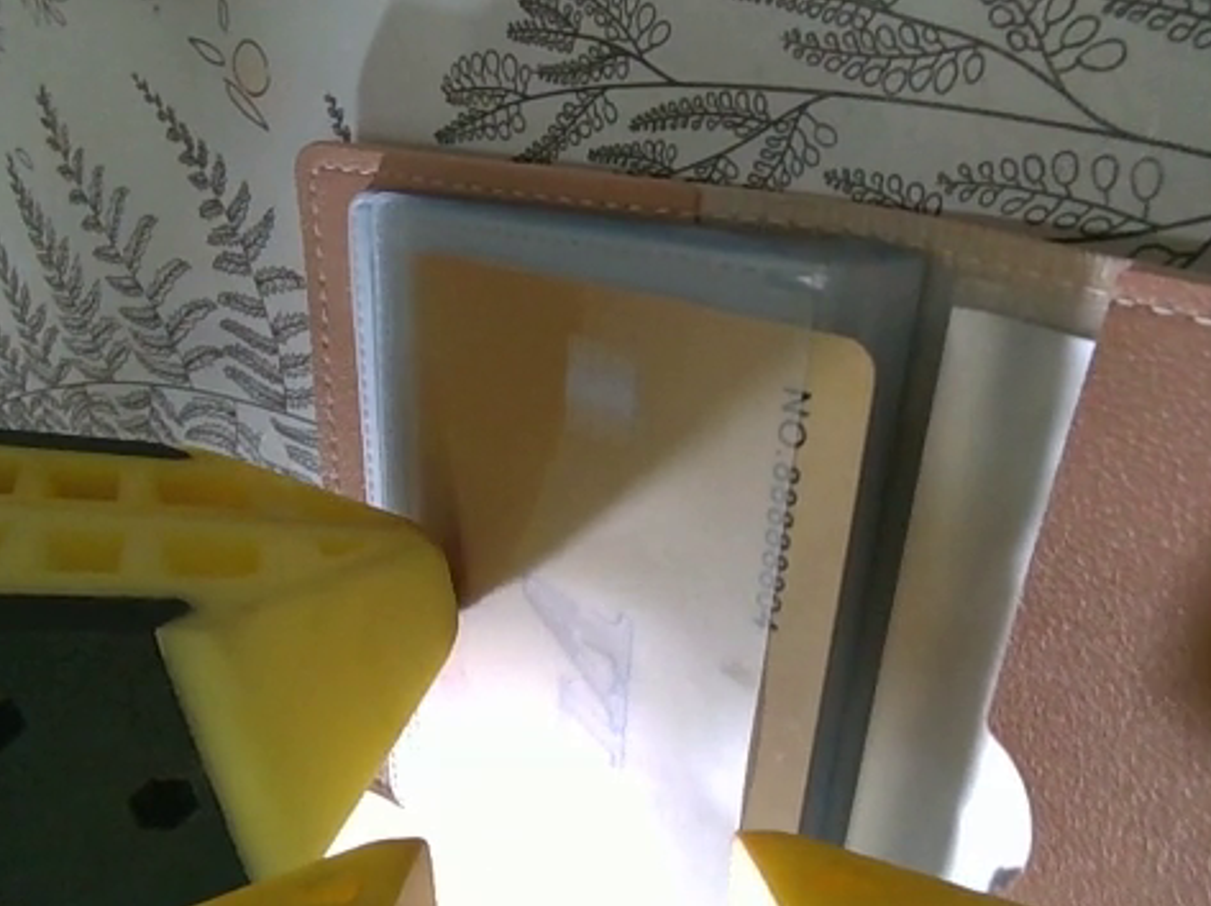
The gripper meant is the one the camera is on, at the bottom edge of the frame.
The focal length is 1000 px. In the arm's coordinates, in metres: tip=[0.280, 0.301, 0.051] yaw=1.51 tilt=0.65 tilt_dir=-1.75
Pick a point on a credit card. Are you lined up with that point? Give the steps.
Credit card: at (628, 531)
Spot straight below the gripper: (704, 763)
Gap right in the picture ≈ -0.010 m
Gap up in the picture ≈ 0.025 m
Picture right, in the arm's axes = (cos(yaw), sin(yaw)) = (cos(1.51), sin(1.51)) = (0.061, 0.998)
Picture up, in the arm's axes = (-sin(yaw), cos(yaw)) = (-0.998, 0.061)
Move = gap right · picture right + gap up · picture up = -0.010 · (0.061, 0.998) + 0.025 · (-0.998, 0.061) = (-0.026, -0.008) m
New position = tip + move = (0.280, 0.301) + (-0.026, -0.008) = (0.254, 0.293) m
Distance to move = √((-0.026)² + (-0.008)²) = 0.027 m
Lined up (within 0.02 m)? 0.027 ≥ 0.02, so no
